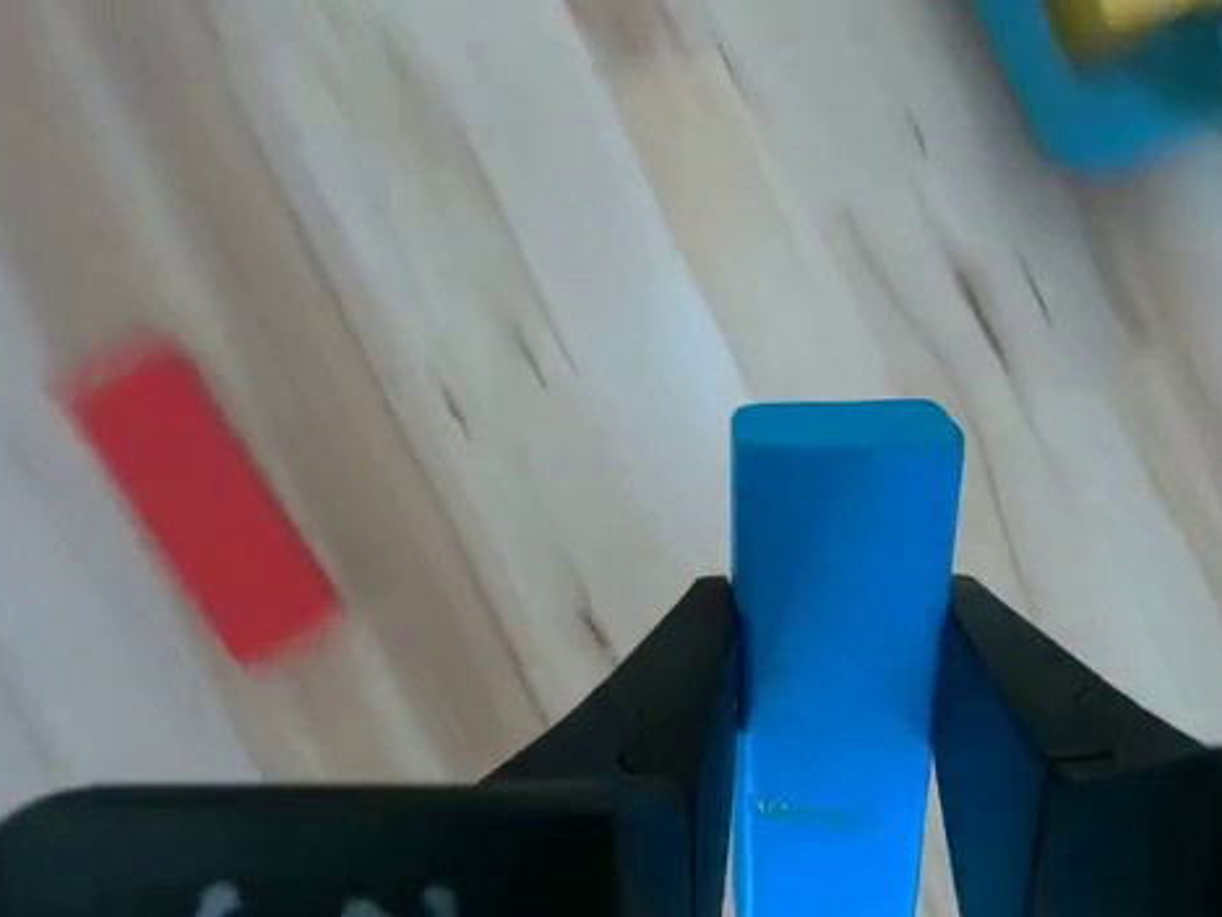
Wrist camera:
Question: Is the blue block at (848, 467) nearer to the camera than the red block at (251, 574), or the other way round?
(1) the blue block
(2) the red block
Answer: 1

